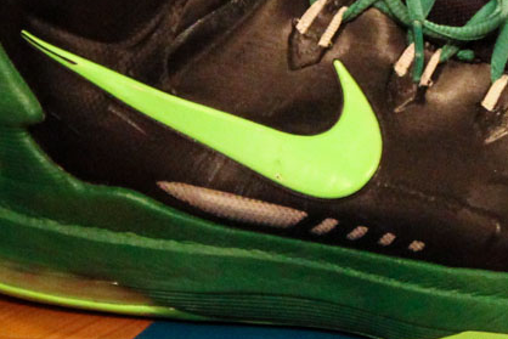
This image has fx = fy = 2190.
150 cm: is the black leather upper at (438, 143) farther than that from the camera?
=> No
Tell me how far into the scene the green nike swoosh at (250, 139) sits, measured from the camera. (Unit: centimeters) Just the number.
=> 69.1
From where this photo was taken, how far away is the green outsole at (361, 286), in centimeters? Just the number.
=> 69.2
